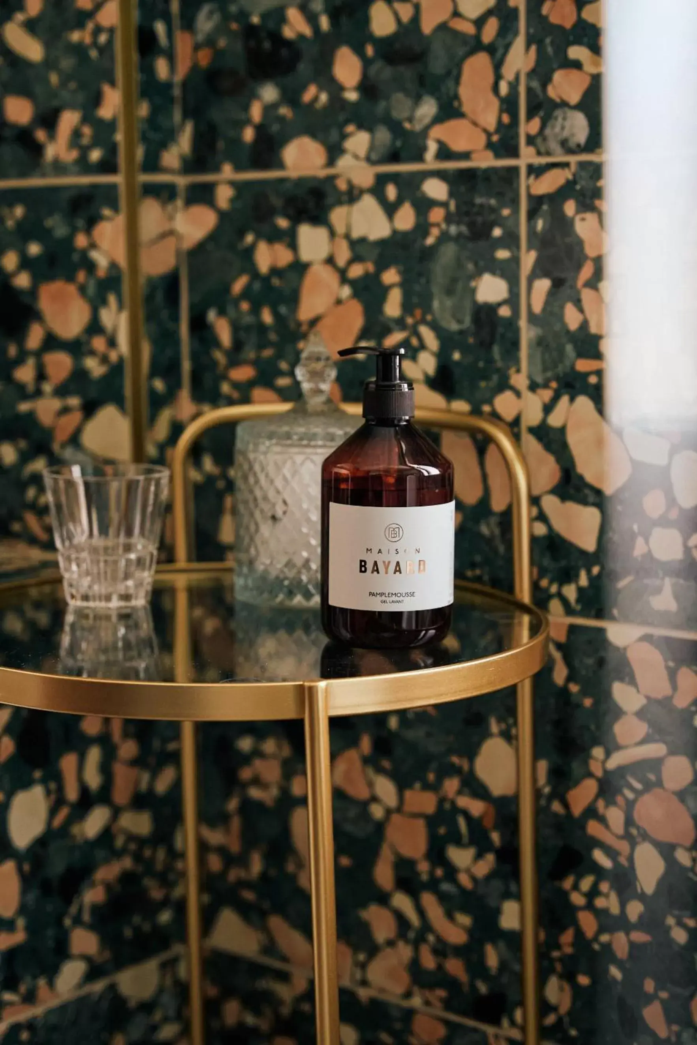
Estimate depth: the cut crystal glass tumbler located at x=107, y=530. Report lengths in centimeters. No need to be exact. Around 139 centimeters.
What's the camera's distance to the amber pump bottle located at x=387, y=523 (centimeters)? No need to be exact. 123 centimeters from the camera.
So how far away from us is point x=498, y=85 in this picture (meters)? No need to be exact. I'd say 1.41 meters.
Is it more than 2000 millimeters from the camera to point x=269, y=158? no
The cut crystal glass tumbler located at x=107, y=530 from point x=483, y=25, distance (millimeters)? Roughly 455 millimeters in a straight line.
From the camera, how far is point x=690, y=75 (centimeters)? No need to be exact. Roughly 132 centimeters from the viewpoint.
